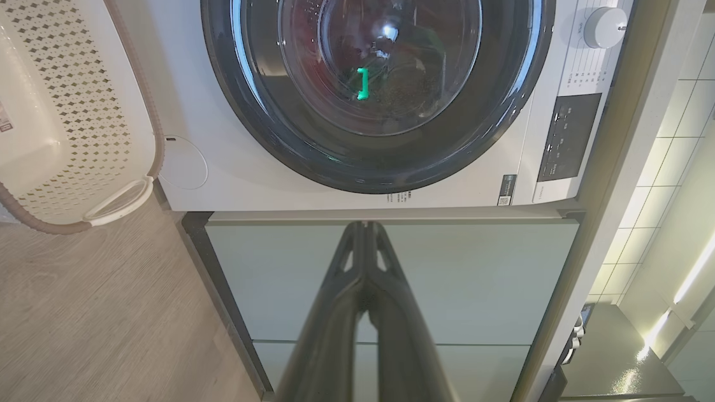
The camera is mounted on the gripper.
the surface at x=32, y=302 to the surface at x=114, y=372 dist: 0.210 metres
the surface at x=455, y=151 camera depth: 0.495 metres
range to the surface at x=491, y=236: 0.611 metres
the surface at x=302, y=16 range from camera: 0.461 metres
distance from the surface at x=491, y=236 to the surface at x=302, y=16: 0.513 metres
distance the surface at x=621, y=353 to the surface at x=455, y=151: 0.871 metres
